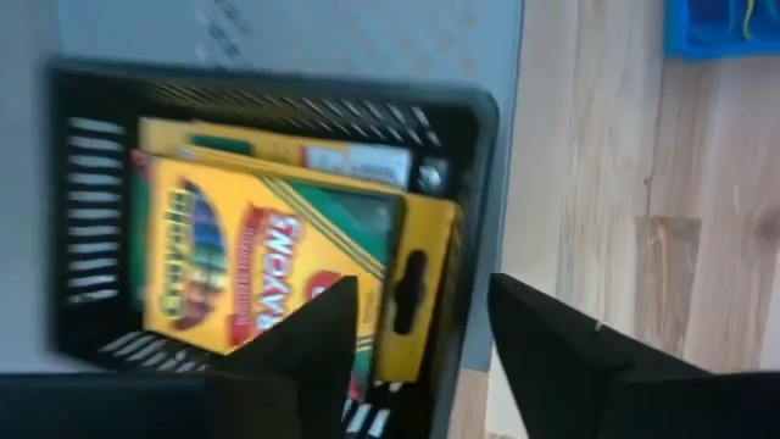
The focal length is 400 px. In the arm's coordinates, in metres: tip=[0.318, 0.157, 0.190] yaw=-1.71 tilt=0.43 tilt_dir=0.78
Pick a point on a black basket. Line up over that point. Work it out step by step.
Black basket: at (106, 337)
Going straight down, the gripper lands at: (498, 225)
Offset right in the image ~ -0.129 m
Offset up in the image ~ -0.029 m
Image right, in the arm's axes = (cos(yaw), sin(yaw)) = (cos(-1.71), sin(-1.71)) = (-0.139, -0.990)
Image up, in the arm's axes = (-sin(yaw), cos(yaw)) = (0.990, -0.139)
Move = offset right * image right + offset up * image up = -0.129 * (-0.139, -0.990) + (-0.029) * (0.990, -0.139) = (-0.011, 0.132) m
Target = tip + move = (0.318, 0.157) + (-0.011, 0.132) = (0.307, 0.289) m
Distance to move = sqrt((-0.011)**2 + 0.132**2) = 0.132 m
Lined up already (within 0.02 m)? 0.132 >= 0.02, so no
